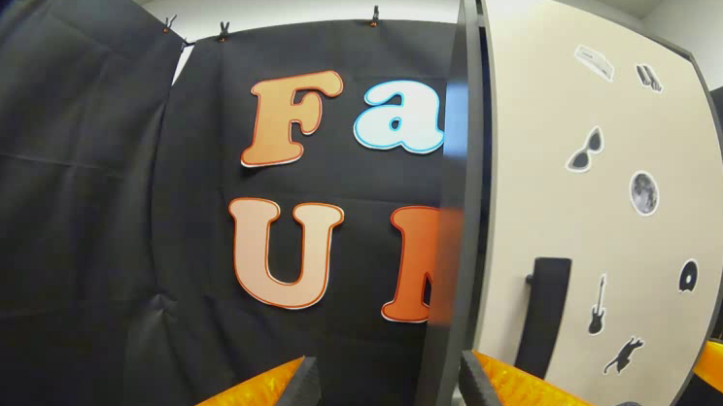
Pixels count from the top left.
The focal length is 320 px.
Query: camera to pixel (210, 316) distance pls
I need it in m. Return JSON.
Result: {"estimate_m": 0.76}
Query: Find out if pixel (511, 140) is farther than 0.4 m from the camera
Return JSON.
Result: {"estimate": false}
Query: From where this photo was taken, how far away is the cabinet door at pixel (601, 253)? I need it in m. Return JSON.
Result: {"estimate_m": 0.22}
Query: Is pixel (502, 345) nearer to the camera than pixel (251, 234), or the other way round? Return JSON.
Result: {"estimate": "pixel (502, 345)"}
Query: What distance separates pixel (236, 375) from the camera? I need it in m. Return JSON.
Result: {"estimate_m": 0.75}
